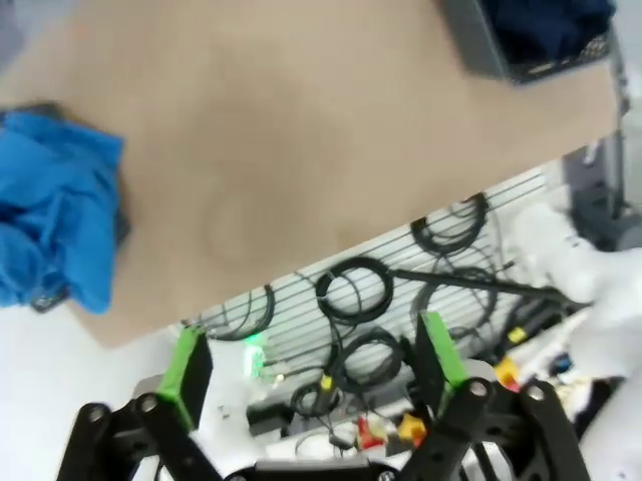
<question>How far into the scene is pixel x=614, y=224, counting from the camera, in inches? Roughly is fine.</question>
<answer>It's about 53 inches away.</answer>
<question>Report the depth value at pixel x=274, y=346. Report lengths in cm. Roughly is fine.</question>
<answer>Looks like 89 centimetres.</answer>
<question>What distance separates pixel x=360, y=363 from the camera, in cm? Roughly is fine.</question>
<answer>About 94 centimetres from the camera.</answer>
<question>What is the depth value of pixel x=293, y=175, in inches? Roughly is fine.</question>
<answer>I'd say 21 inches.</answer>
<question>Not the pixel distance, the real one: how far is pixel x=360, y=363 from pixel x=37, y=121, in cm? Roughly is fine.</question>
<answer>My estimate is 89 centimetres.</answer>
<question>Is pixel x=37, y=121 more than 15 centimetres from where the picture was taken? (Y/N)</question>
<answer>Y.</answer>
